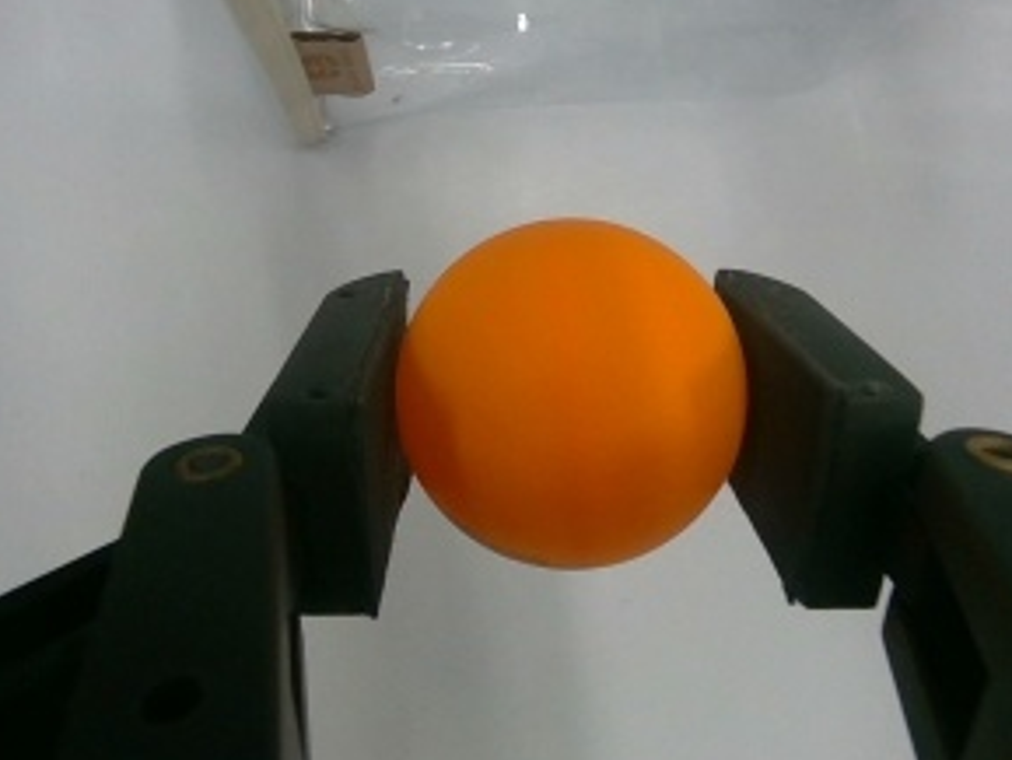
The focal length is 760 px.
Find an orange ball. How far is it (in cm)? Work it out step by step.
Location: (572, 362)
Endpoints: (570, 222), (570, 565)
Span in pixels = 565 − 222 = 343 px
Physical span ≈ 4.2 cm
Depth = focal length × physical span ÷ span in pixels = 760 × 4.2 ÷ 343 = 9.3 cm
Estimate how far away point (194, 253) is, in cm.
24.8
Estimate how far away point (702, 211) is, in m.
0.24
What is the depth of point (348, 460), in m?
0.08
